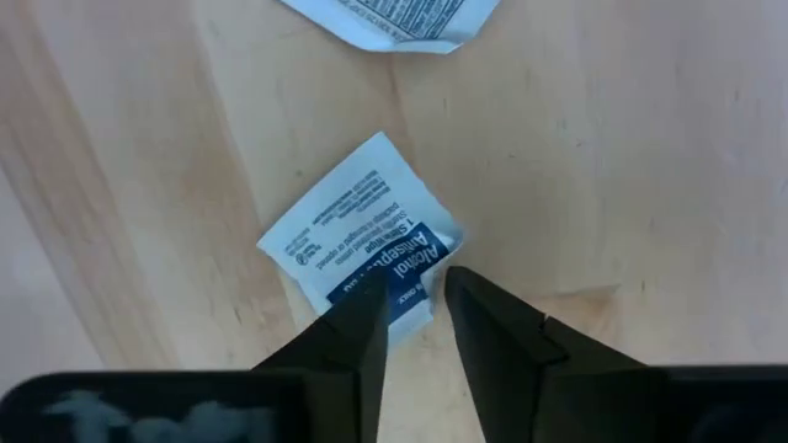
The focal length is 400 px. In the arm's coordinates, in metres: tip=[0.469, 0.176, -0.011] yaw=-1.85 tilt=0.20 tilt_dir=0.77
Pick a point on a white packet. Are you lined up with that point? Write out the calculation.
White packet: at (367, 222)
Spot straight below the gripper: (431, 287)
Gap right in the image ≈ -0.015 m
Gap up in the image ≈ 0.022 m
Image right, in the arm's axes = (cos(yaw), sin(yaw)) = (cos(-1.85), sin(-1.85)) = (-0.276, -0.961)
Image up, in the arm's axes = (-sin(yaw), cos(yaw)) = (0.961, -0.276)
Move = gap right × image right + gap up × image up = -0.015 × (-0.276, -0.961) + 0.022 × (0.961, -0.276) = (0.025, 0.008) m
Goal = tip + move = (0.469, 0.176) + (0.025, 0.008) = (0.494, 0.184) m
Length of the move = √(0.025² + 0.008²) = 0.026 m
Lined up (within 0.02 m)? 0.026 ≥ 0.02, so no
